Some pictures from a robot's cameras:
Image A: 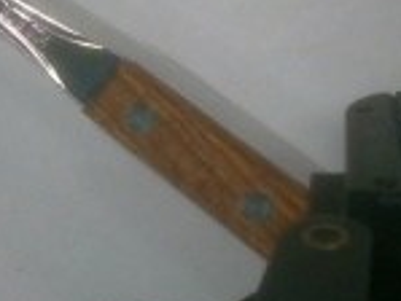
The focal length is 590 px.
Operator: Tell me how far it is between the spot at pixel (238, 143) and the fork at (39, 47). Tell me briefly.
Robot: 4.8cm or so.
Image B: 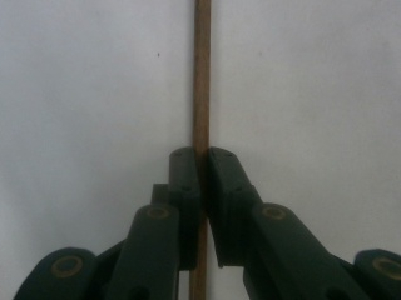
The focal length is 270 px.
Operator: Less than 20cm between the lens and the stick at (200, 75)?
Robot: Yes.
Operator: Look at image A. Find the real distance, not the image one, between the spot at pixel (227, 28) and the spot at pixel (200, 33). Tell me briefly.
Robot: ~0.6cm
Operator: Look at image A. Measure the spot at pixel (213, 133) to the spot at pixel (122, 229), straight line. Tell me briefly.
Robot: roughly 3.0cm
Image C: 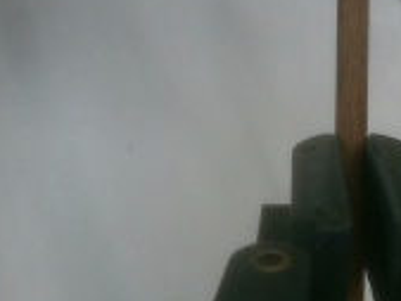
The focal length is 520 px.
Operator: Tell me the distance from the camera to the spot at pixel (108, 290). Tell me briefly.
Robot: Close to 21.7cm.
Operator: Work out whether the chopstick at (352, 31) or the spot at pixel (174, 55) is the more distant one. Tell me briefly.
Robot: The spot at pixel (174, 55), I'd say.
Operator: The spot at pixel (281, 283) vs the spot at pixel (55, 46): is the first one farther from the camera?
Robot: No.
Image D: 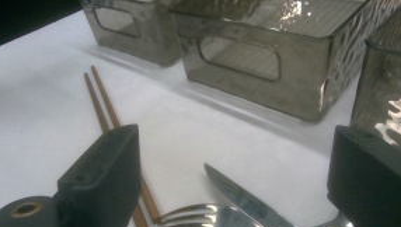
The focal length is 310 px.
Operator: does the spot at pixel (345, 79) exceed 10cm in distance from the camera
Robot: Yes.
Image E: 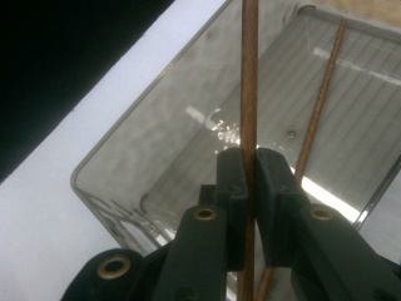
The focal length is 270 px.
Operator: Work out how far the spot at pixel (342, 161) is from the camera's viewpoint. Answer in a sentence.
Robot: I'd estimate 19.4cm.
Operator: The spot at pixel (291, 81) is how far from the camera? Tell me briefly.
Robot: About 23.8cm.
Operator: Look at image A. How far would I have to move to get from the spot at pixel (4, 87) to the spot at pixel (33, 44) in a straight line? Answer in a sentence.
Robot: The distance is about 1.1cm.
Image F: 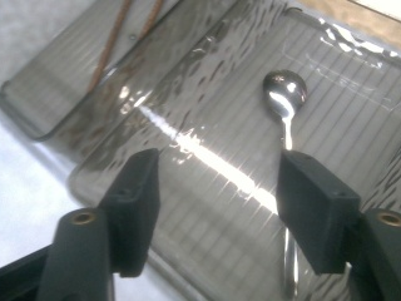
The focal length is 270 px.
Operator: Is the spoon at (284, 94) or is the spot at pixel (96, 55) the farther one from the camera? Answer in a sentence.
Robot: The spot at pixel (96, 55) is more distant.
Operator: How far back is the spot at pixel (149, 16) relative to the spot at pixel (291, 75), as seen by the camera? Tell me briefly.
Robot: by 4.6cm
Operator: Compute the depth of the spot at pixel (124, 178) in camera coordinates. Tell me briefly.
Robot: 8.3cm from the camera.
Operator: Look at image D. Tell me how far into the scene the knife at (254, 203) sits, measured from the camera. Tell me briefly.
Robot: Approximately 18.9cm.
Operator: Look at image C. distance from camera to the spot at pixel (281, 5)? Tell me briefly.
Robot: Approximately 22.4cm.
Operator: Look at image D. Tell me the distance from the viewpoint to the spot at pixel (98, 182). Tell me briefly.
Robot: Estimated at 6.6cm.
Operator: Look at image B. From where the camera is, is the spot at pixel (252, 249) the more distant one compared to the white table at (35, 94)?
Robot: No.
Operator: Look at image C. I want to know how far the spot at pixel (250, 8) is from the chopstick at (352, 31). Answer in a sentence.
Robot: The distance is about 15.4cm.
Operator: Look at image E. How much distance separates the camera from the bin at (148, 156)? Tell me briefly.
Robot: Close to 22.6cm.
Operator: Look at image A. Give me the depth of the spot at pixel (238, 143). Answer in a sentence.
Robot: The depth is 11.2cm.
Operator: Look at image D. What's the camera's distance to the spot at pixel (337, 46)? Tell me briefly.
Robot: About 21.2cm from the camera.
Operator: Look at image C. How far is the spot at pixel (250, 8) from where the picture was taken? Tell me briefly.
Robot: 22.9cm, roughly.
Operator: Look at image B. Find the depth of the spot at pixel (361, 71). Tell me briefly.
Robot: Roughly 11.3cm from the viewpoint.
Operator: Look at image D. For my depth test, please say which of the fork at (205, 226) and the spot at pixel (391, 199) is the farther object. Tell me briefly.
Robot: The fork at (205, 226), I'd say.
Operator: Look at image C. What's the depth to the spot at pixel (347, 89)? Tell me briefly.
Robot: Maybe 8.3cm.
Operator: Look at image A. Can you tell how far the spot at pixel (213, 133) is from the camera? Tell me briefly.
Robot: About 11.2cm.
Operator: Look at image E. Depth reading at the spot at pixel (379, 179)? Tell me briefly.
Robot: Around 17.9cm.
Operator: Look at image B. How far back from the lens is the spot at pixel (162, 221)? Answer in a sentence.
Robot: Its depth is about 6.4cm.
